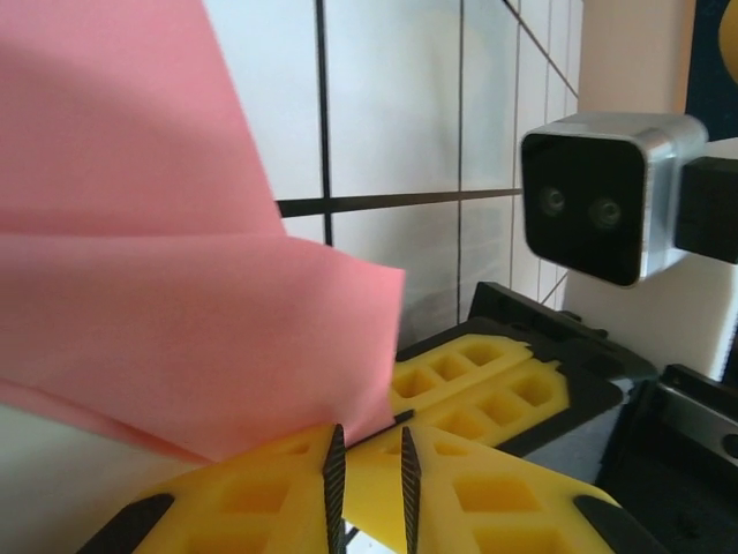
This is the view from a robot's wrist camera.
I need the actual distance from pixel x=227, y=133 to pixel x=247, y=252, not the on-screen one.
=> around 2.3 centimeters
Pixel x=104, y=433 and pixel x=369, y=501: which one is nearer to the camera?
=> pixel x=104, y=433
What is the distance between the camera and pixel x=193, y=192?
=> around 8.1 centimeters
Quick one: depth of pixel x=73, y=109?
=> around 6.3 centimeters
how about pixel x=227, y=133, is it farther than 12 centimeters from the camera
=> no
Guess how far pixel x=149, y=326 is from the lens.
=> around 7.5 centimeters
